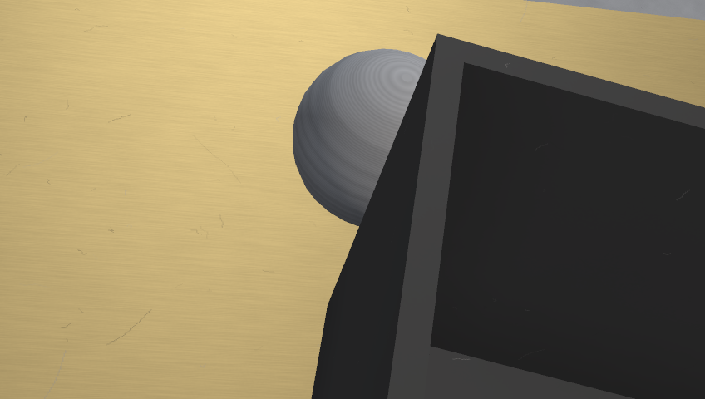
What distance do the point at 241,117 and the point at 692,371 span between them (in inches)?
6.64

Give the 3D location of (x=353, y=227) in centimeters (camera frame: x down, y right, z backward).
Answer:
(0.9, 0.0, -54.5)

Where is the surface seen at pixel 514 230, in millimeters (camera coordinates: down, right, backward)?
(9, 45, -474)

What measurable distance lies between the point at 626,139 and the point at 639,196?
0.073 ft

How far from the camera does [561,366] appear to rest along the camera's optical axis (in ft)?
1.697

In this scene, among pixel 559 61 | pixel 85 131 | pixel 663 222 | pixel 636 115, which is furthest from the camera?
pixel 559 61

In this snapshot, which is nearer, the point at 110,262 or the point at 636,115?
the point at 636,115

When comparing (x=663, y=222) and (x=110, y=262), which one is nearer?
(x=663, y=222)

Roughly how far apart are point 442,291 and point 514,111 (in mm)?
78

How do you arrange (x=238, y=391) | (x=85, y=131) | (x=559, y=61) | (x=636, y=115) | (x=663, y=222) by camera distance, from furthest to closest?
(x=559, y=61)
(x=85, y=131)
(x=238, y=391)
(x=663, y=222)
(x=636, y=115)

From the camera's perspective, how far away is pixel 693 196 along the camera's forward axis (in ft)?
1.491

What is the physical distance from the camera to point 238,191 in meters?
0.542

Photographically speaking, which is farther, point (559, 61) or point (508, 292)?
point (559, 61)

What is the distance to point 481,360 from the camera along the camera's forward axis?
520 millimetres

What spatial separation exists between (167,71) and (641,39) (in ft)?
0.610

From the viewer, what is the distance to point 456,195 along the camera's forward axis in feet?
1.529

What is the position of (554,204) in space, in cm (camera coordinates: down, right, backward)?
(0.1, 5.5, -46.4)

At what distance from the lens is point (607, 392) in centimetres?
52.4

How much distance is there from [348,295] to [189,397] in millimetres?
57

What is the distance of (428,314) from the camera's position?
37.4cm

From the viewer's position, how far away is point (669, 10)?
1.904m

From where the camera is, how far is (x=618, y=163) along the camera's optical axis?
449 mm

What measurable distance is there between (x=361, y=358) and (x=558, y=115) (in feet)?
0.272
